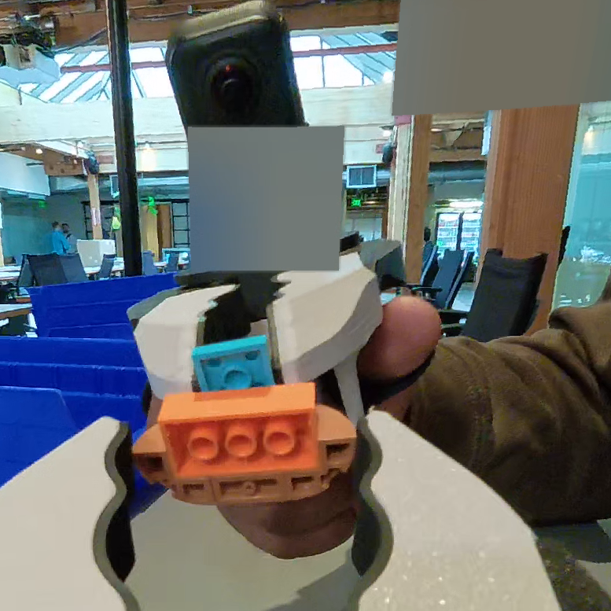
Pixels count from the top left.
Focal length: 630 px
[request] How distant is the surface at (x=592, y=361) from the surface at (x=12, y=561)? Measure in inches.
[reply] 14.7 in
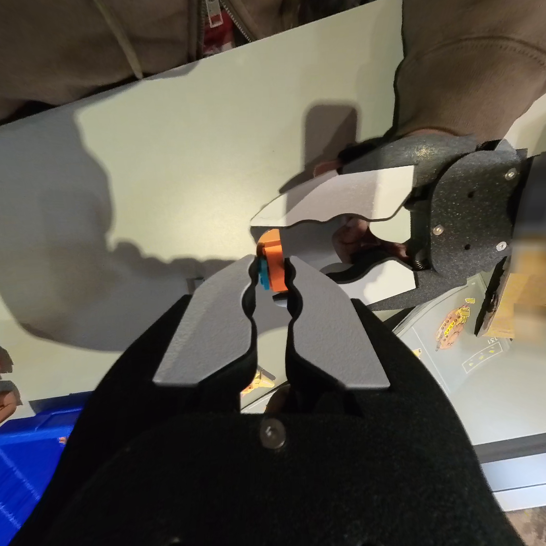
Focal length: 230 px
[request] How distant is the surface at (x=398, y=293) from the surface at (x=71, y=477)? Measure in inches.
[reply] 6.4 in
